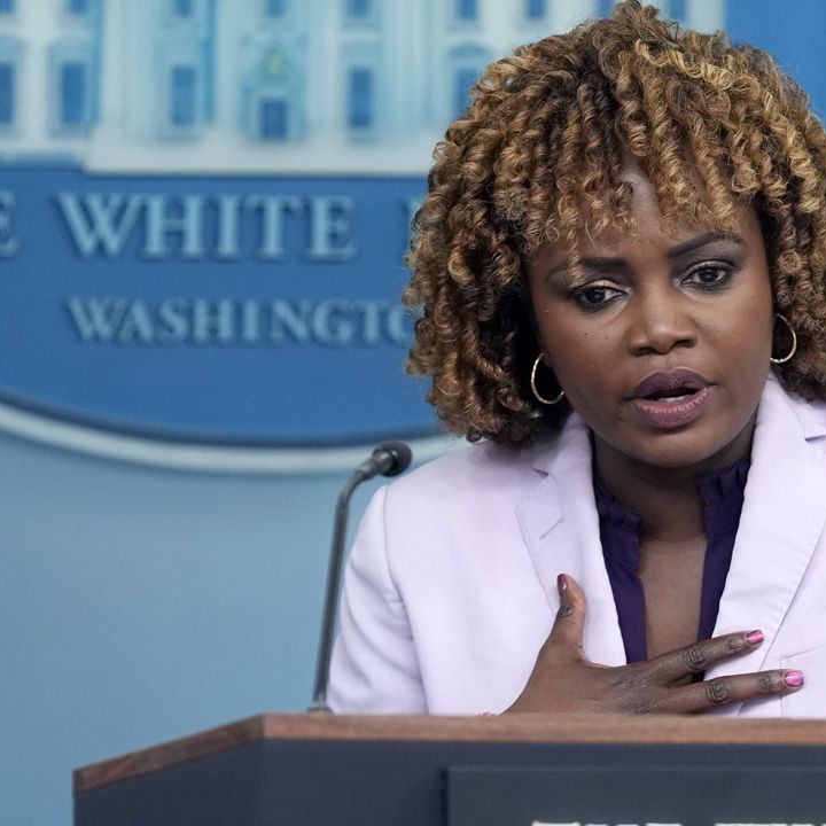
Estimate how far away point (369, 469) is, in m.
4.305
